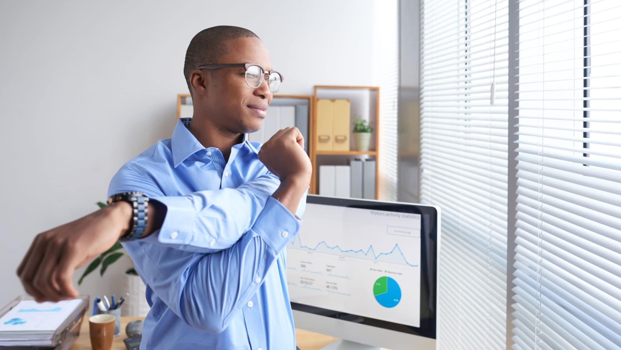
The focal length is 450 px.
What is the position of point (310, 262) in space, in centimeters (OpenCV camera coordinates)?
(0, 29, 149)

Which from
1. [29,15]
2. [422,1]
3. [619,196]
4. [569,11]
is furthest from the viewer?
[29,15]

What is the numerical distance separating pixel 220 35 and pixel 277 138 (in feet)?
1.01

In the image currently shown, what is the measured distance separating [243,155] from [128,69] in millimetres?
2561

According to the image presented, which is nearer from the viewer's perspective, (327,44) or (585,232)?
(585,232)

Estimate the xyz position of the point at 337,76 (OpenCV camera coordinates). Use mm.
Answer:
(206, -748, 3434)

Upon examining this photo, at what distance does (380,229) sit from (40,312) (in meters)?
1.18

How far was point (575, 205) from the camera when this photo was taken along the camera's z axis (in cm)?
106

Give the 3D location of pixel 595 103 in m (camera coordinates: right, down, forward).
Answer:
(0.75, -0.19, 1.18)

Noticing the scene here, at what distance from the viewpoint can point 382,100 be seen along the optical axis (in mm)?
3375

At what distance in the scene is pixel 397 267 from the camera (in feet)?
4.42

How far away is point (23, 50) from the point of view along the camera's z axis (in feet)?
10.6

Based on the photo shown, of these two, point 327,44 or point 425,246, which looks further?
point 327,44

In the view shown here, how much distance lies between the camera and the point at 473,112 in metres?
1.61

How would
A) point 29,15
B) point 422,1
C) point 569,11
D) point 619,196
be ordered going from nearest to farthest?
point 619,196 < point 569,11 < point 422,1 < point 29,15

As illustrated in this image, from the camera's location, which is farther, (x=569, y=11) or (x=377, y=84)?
(x=377, y=84)

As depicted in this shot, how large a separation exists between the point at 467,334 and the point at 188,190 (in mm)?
1225

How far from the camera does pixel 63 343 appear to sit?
146cm

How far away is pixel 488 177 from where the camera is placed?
5.02ft

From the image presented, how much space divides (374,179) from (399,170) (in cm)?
59

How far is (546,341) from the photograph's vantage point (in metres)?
1.14

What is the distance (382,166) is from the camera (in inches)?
136

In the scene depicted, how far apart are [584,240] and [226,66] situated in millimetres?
902
